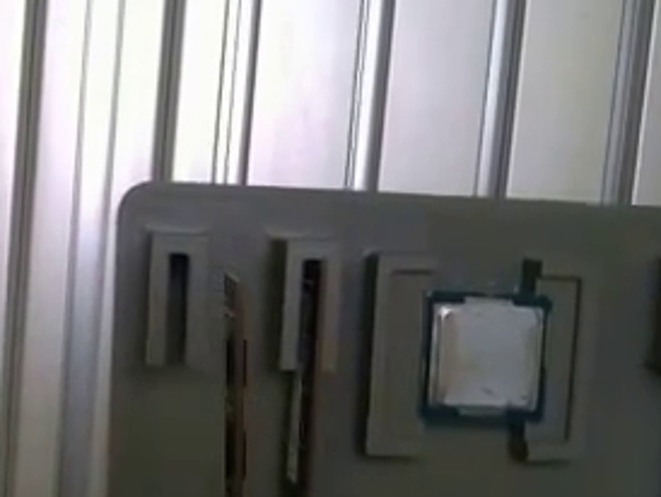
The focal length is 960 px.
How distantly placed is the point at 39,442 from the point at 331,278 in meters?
0.098

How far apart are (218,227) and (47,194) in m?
0.050

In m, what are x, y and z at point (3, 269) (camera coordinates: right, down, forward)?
(-0.094, 0.006, 0.265)

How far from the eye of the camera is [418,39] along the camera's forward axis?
29.1 centimetres

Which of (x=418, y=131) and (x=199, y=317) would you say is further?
(x=418, y=131)

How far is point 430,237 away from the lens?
0.931ft

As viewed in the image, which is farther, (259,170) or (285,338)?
(259,170)

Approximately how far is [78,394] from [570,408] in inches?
5.59

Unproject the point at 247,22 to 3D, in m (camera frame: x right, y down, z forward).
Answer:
(-0.025, -0.065, 0.280)

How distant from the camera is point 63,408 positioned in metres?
0.270

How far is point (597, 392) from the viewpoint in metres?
0.298

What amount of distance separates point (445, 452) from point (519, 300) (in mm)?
50

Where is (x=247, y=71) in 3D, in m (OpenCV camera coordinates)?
(-0.025, -0.051, 0.280)

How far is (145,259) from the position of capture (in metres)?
0.266

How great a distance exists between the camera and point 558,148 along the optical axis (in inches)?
11.85

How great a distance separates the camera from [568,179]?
0.301m

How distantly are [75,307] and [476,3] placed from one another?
0.483ft

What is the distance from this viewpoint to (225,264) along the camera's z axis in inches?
10.65

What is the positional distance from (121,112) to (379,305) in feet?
0.301

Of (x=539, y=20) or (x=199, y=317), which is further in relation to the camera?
(x=539, y=20)

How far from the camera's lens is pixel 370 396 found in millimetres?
274
